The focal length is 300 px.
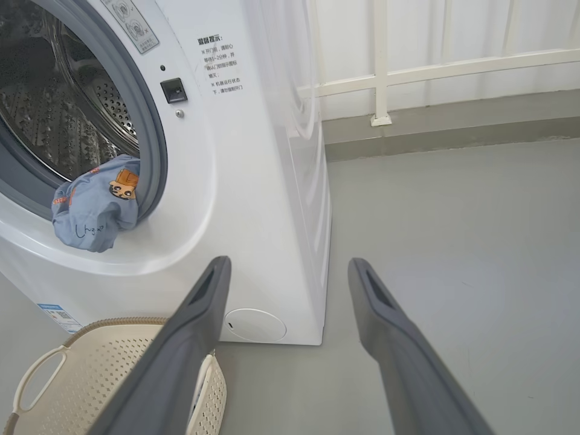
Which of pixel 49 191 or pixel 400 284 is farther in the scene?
pixel 400 284

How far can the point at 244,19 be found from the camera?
9.07 inches

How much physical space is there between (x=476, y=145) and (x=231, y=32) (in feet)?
3.218

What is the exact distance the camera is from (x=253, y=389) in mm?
500

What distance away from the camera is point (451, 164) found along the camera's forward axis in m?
0.925

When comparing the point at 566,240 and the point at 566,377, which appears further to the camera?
the point at 566,240

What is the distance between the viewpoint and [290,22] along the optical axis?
36.9cm

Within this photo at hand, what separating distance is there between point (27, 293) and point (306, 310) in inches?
21.80

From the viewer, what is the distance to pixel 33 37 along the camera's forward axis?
20.25 inches

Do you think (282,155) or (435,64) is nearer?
(282,155)

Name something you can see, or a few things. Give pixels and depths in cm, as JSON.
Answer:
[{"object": "white railing", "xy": [437, 67], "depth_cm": 95.2}]

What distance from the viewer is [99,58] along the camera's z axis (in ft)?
0.910

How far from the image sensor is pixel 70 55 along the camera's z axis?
61.8 centimetres

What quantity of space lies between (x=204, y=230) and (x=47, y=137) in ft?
1.399

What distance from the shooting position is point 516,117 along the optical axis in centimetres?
92.4

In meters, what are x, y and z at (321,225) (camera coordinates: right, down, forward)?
(0.063, 0.016, 0.600)

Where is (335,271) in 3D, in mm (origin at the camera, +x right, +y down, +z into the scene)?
(103, 122, 676)

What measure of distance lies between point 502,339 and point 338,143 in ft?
2.402
